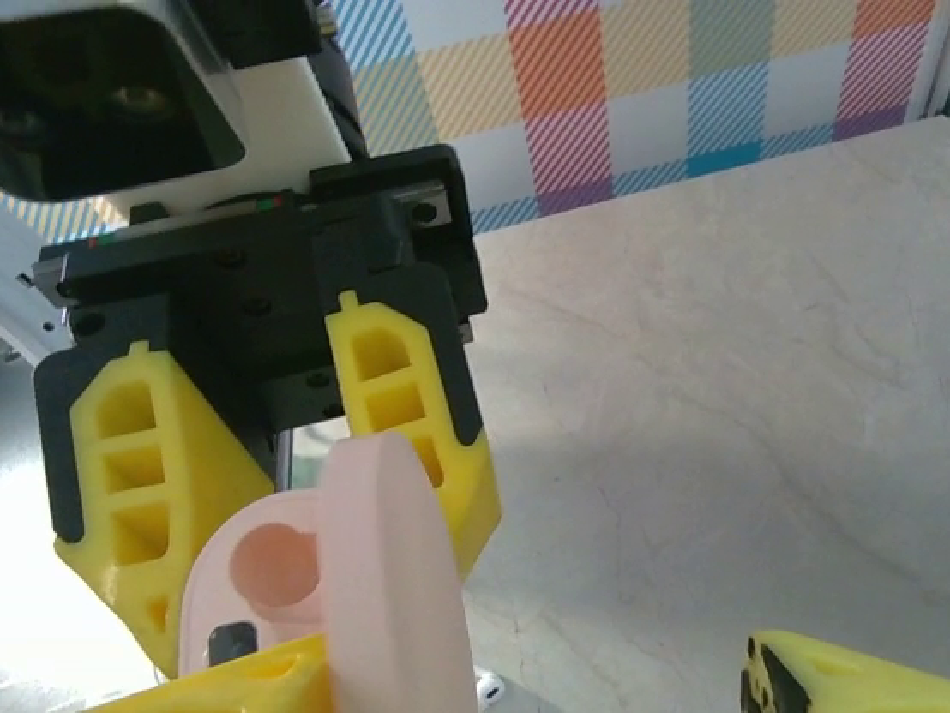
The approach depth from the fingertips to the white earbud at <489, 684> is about 21.1 cm.
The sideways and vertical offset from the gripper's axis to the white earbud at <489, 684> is 3.2 cm left and 24.0 cm down.
